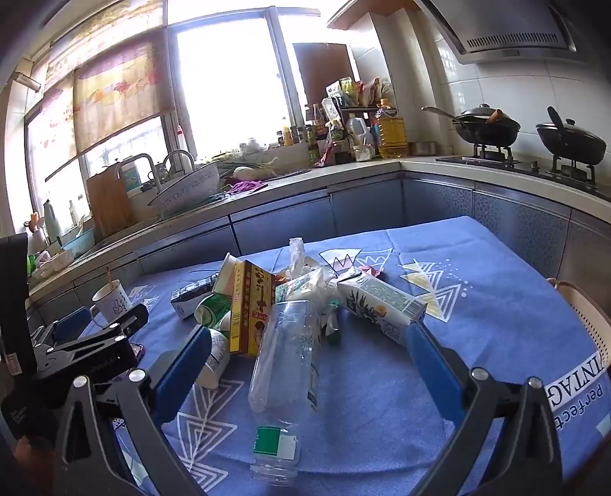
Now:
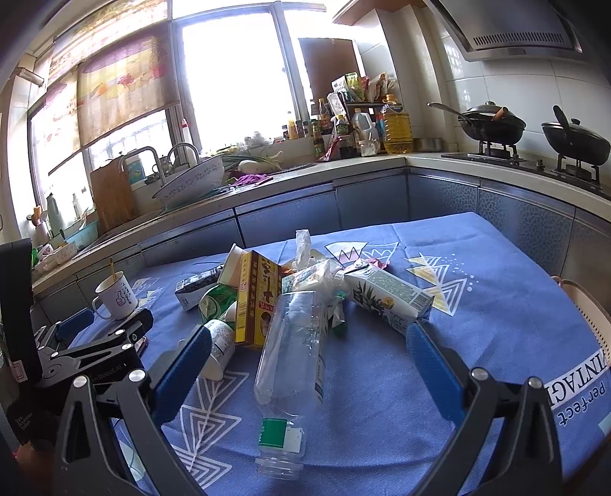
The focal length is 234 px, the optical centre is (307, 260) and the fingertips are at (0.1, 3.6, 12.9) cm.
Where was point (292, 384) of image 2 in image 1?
[286, 392]
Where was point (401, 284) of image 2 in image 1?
[393, 291]
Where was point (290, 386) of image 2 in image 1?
[285, 394]
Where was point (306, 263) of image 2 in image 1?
[300, 271]
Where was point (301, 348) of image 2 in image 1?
[295, 357]
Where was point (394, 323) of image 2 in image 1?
[387, 331]
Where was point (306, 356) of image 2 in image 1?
[300, 365]
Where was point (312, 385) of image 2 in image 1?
[305, 393]
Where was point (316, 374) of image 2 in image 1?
[309, 383]
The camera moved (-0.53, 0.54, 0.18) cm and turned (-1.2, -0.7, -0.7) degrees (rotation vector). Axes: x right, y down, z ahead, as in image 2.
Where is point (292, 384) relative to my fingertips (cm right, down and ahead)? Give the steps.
Same point in image 1: (286, 392)
Lens distortion: too large to triangulate
Depth by eye ≈ 18.1 cm
Right of the camera ≈ -1.3 cm
Down from the camera ≈ 10.7 cm
Offset = (right, down, depth) - fingertips = (-1.3, 10.7, 18.1) - (0.1, 3.6, 12.9) = (-1.4, 7.1, 5.2) cm
Between the fingers? no
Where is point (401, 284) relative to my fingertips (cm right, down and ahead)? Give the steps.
Same point in image 1: (393, 291)
Lens distortion: small
With the camera's turn undone = (393, 291) rotated by (1.2, 0.7, 0.7) degrees = (396, 287)
Parallax in x = 396 - 401 = -5 px, too small to triangulate
Depth by eye ≈ 26.2 cm
Right of the camera ≈ 11.1 cm
Down from the camera ≈ 2.8 cm
Offset = (right, down, depth) - fingertips = (11.1, 2.8, 26.2) - (0.1, 3.6, 12.9) = (11.0, -0.8, 13.3) cm
Between the fingers? no
